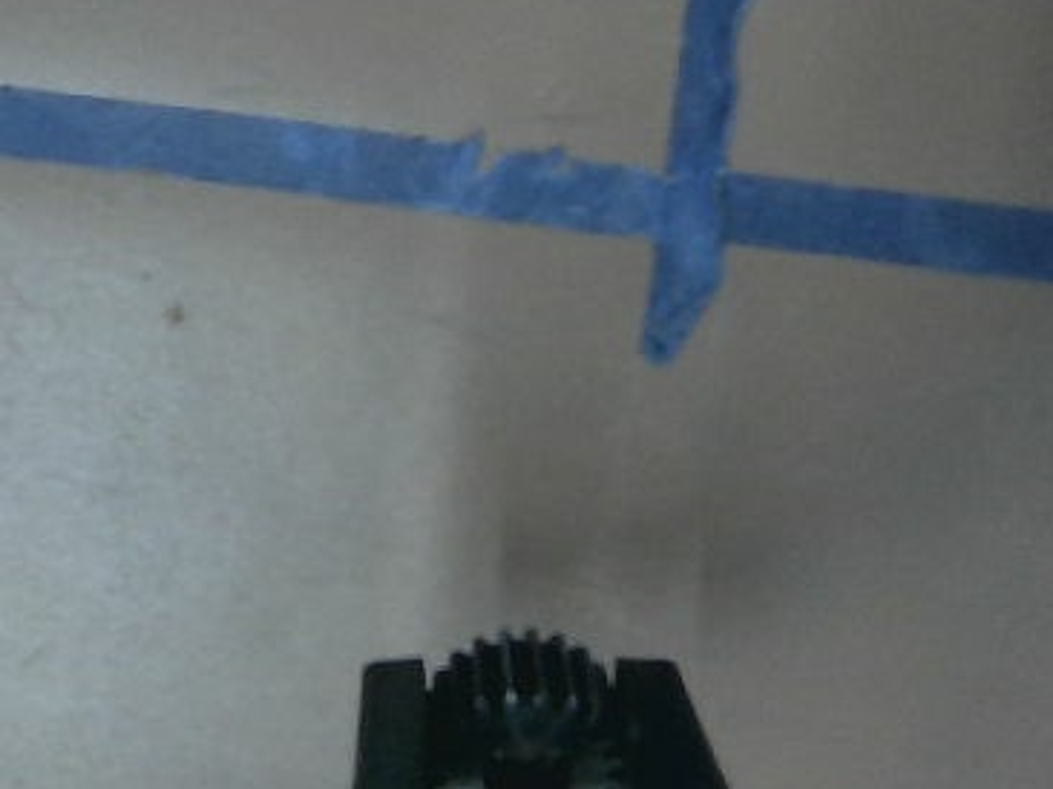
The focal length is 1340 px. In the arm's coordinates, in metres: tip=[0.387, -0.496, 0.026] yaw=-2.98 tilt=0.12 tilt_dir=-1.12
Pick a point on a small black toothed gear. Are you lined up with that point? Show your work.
Small black toothed gear: at (525, 758)
Going straight down, the gripper lands at: (518, 744)
Gap right in the image ≈ 0.000 m
Gap up in the image ≈ 0.002 m
Image right, in the arm's axes = (cos(yaw), sin(yaw)) = (cos(-2.98), sin(-2.98)) = (-0.987, -0.161)
Image up, in the arm's axes = (-sin(yaw), cos(yaw)) = (0.161, -0.987)
Move = gap right × image right + gap up × image up = 0.000 × (-0.987, -0.161) + 0.002 × (0.161, -0.987) = (0.000, -0.002) m
Target = tip + move = (0.387, -0.496) + (0.000, -0.002) = (0.387, -0.498) m
Length of the move = √(0.000² + (-0.002)²) = 0.002 m
Lined up (within 0.02 m)? 0.002 < 0.02, so yes
